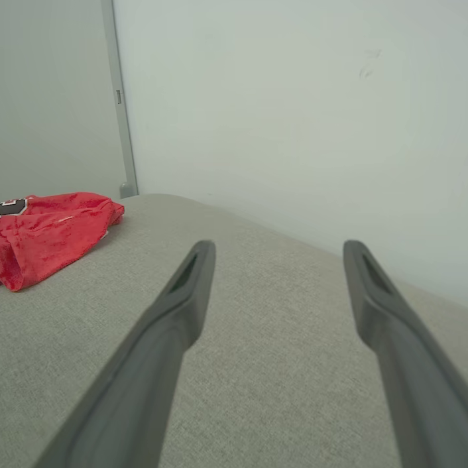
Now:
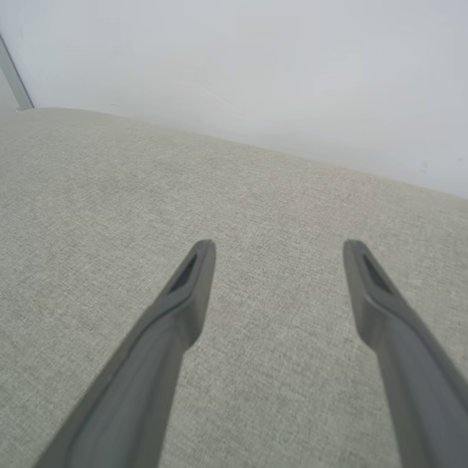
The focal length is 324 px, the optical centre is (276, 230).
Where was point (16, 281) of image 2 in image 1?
[193, 349]
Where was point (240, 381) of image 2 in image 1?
[373, 456]
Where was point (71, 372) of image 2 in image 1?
[250, 428]
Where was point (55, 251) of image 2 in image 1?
[216, 330]
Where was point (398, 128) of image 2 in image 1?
[460, 258]
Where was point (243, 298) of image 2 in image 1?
[364, 392]
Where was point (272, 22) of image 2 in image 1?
[363, 164]
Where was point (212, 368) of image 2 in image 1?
[351, 442]
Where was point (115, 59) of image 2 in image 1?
[223, 164]
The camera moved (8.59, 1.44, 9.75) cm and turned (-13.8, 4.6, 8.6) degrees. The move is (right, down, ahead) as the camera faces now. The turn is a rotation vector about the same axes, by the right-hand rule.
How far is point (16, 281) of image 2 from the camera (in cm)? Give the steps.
Match in image 1: (193, 349)
Lens distortion: too large to triangulate
Depth by eye ~ 21.2 cm
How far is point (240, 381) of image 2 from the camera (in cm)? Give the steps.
Match in image 1: (373, 456)
Lens distortion: too large to triangulate
Depth by eye ~ 16.1 cm
